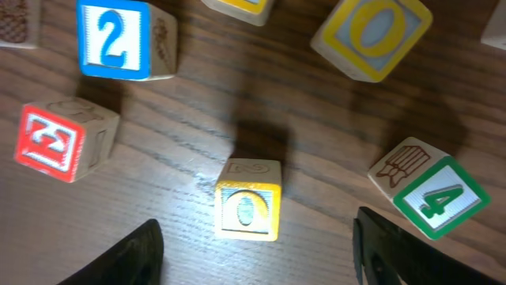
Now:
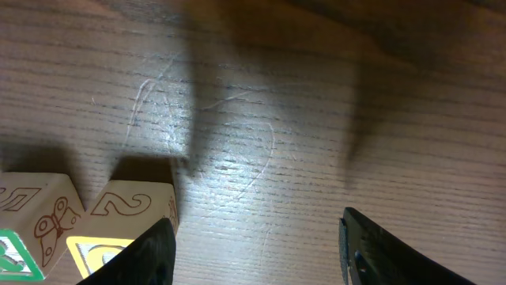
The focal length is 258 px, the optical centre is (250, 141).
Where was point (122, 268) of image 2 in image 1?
on the gripper
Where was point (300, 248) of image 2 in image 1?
out of view
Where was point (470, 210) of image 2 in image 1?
out of view
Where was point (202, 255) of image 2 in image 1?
out of view
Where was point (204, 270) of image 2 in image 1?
out of view
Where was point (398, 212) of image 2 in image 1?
out of view
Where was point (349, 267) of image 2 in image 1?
on the gripper
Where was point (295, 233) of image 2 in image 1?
out of view
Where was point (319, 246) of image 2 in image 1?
out of view
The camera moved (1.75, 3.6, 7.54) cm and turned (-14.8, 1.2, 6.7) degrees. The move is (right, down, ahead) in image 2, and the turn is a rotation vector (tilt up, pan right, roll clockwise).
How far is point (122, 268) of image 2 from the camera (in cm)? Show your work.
Same point in image 1: it moves with the camera, so can't triangulate
Depth by eye ≈ 6.4 cm
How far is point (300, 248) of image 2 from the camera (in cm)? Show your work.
Same point in image 1: out of view, so can't triangulate
Depth by eye ≈ 13.4 cm
